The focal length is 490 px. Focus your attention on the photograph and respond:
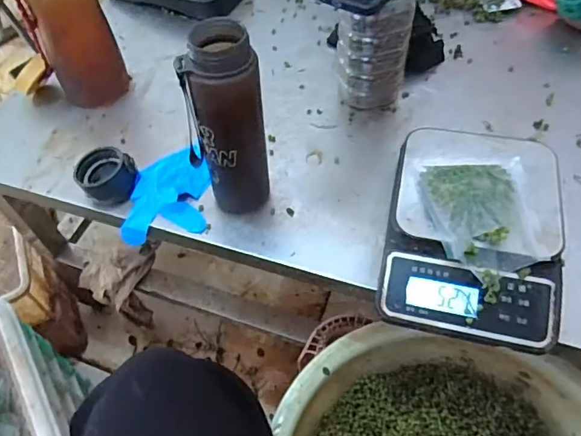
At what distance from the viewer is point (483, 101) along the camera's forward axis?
0.628 metres

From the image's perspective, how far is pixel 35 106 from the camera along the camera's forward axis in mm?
653

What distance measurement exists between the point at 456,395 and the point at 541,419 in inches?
4.21

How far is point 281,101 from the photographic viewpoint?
2.132 feet

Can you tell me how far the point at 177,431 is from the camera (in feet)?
1.315

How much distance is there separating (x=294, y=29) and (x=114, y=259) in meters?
0.445

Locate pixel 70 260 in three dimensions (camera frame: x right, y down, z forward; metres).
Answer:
(-0.366, 0.070, 0.792)

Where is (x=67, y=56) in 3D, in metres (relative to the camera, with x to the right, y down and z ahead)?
(-0.282, -0.204, 0.601)

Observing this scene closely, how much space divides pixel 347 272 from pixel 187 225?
0.180 metres

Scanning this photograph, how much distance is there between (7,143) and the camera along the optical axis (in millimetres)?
614

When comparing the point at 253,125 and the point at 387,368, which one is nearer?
the point at 253,125

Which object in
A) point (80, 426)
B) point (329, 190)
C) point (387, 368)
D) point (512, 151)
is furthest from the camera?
point (387, 368)

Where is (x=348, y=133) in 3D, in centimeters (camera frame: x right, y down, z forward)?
(7.0, -10.3, 59.7)

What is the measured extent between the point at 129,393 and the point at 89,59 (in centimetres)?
43.5

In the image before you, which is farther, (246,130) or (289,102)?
(289,102)

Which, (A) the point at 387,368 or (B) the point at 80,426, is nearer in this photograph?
(B) the point at 80,426

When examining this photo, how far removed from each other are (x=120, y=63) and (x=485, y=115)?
479 millimetres

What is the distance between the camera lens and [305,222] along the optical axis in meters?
0.526

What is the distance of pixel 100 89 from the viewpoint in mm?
642

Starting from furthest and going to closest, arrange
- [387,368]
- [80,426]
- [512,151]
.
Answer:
1. [387,368]
2. [512,151]
3. [80,426]

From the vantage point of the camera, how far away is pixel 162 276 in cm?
75.8

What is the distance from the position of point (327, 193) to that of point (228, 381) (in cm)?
22.8

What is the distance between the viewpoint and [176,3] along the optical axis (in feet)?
2.524
